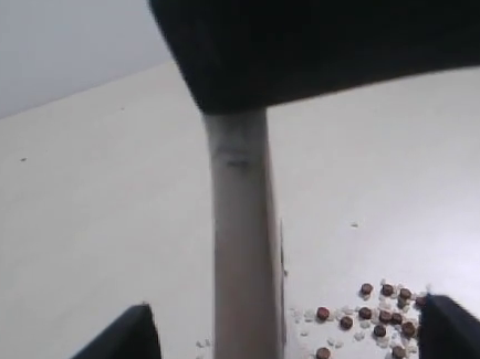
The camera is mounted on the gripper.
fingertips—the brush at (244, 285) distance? Approx. 1.5 inches.
